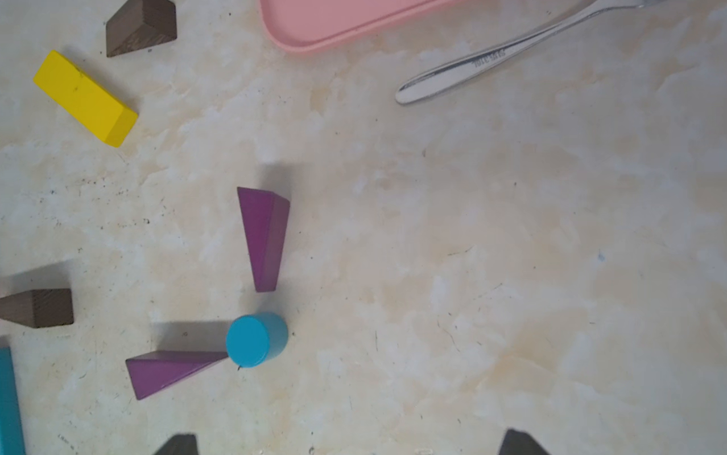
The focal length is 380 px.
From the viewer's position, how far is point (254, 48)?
27.9 cm

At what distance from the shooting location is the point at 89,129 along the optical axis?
0.917 ft

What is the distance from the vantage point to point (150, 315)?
0.273 meters

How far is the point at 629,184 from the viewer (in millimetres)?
225

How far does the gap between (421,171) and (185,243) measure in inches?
6.86

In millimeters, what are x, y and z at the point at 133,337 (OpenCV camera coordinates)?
(-168, 75, 274)

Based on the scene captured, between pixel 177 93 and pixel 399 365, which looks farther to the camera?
pixel 177 93

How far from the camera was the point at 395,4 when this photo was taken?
0.848 feet

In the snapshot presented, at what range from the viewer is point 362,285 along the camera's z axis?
0.812 ft

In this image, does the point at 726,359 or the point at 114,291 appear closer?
the point at 726,359

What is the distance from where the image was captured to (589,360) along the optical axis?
221 millimetres

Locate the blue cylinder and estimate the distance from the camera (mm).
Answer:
(257, 340), 225 mm

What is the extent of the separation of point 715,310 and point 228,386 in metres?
0.291

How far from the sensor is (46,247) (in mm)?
295

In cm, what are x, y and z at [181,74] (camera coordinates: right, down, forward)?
(-14.0, -10.9, 28.8)

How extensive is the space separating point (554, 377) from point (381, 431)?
0.106 m

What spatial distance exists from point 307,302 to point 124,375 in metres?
0.147
